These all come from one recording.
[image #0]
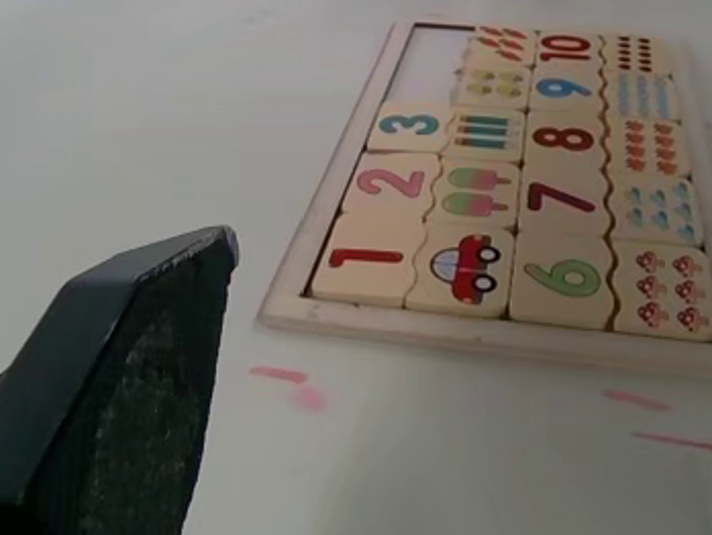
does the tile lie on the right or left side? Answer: Right
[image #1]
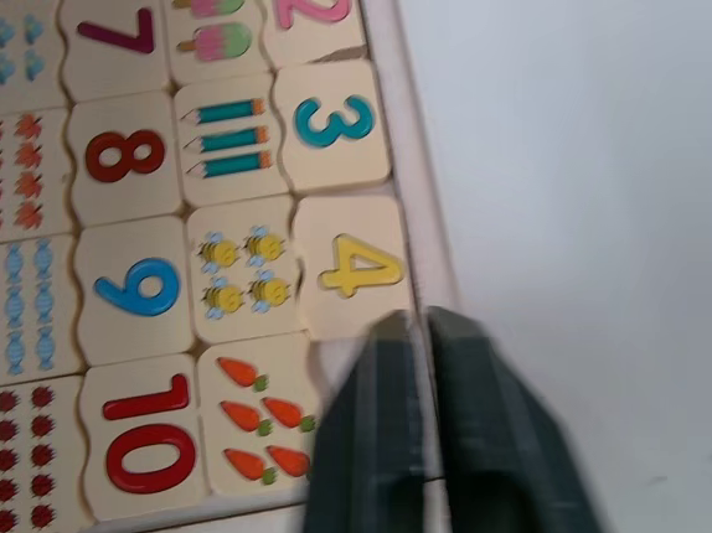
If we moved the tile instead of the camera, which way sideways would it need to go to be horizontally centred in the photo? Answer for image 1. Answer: Right
